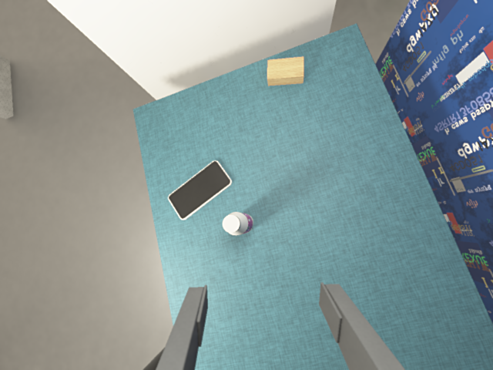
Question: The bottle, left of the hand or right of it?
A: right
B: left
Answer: B

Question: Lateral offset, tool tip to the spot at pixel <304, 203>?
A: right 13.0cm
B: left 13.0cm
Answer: A

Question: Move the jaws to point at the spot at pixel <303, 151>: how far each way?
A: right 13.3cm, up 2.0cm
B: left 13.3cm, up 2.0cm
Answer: A

